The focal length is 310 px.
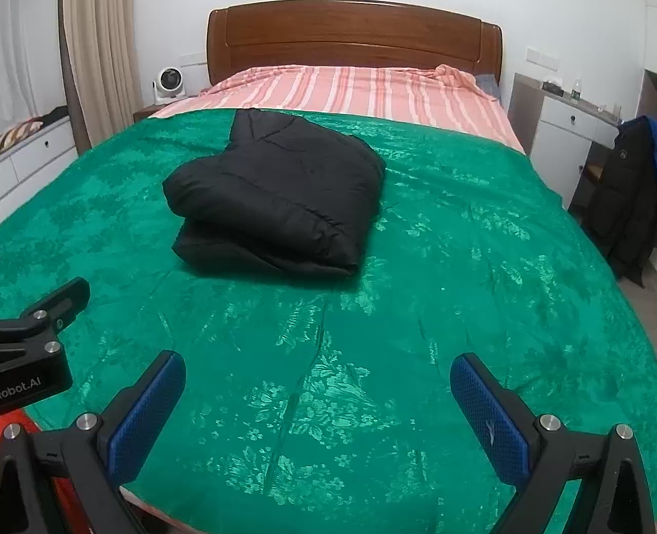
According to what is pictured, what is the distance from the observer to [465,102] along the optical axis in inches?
55.11

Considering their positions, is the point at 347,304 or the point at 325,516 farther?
the point at 347,304

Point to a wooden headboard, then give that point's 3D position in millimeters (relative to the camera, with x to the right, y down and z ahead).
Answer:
[352,34], at (161, -1386, 1518)

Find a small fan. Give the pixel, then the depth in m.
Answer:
(167, 83), 1.900 m

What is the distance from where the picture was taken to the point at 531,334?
1.169 feet

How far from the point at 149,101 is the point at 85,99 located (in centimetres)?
63.3

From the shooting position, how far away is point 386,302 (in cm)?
41.6

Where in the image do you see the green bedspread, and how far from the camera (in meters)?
(490,270), 0.461 meters

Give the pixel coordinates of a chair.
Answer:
(637, 198)

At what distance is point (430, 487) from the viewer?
9.23 inches

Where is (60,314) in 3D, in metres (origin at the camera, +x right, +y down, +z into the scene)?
(-0.146, 0.027, 0.125)

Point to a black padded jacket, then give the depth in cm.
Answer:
(281,203), 42.0 cm

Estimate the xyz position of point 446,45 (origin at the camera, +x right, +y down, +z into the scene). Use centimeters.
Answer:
(72.8, -132.5, 146.4)

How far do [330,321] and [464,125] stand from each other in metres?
1.25

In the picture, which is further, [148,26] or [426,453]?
[148,26]

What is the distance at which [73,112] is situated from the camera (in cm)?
160.2

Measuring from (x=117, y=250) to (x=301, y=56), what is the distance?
172.2 cm

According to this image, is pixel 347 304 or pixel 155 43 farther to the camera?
pixel 155 43

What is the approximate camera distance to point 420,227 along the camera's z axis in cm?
54.2

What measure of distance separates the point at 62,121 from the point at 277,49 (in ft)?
5.65

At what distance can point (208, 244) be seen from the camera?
442 millimetres

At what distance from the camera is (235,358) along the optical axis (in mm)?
349
